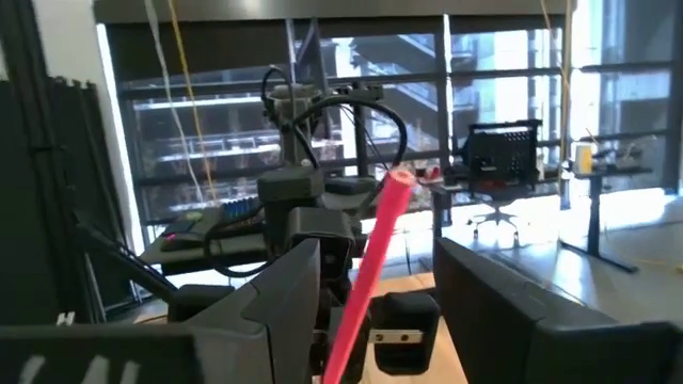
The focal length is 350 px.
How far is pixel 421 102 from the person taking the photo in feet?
11.841

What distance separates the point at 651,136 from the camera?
13.069 ft

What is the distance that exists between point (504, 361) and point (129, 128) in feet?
12.427

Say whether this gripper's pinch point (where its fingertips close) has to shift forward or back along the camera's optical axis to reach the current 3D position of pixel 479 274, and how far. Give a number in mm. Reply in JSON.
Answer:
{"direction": "back", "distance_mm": 31}

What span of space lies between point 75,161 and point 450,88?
341.5 centimetres

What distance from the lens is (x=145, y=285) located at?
53.3 cm

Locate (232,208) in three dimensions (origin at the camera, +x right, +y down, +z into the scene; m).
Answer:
(-0.424, 0.057, 1.273)

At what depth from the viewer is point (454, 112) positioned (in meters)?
3.666

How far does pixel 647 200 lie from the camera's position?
3861mm

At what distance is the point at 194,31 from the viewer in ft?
10.207

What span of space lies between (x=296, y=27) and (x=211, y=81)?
0.938m

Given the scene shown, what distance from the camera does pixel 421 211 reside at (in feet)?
11.235

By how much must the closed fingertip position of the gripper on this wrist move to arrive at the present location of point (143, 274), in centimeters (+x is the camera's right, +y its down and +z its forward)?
(-32.7, 10.8, 42.4)

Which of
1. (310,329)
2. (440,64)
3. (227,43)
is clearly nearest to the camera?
(310,329)

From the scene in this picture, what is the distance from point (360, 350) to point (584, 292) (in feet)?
9.016

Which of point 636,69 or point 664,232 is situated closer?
point 664,232

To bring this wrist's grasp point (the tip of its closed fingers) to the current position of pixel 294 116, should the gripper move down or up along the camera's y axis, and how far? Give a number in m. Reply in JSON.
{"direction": "up", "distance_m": 0.116}

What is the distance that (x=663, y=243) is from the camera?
120.44 inches

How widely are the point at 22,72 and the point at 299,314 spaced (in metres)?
0.607

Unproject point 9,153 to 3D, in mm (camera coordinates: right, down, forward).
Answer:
(-1918, -227, 1943)

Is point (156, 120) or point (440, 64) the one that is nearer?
point (156, 120)

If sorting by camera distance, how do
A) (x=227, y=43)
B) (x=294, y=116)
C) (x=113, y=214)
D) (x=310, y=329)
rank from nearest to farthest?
(x=310, y=329), (x=294, y=116), (x=113, y=214), (x=227, y=43)

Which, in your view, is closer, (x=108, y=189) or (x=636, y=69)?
(x=108, y=189)

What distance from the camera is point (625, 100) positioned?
12.746 feet

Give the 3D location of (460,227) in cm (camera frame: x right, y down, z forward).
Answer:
(118.7, 36.4, 363.9)

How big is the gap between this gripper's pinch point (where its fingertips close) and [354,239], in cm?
15.8

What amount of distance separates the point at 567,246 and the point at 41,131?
3697 millimetres
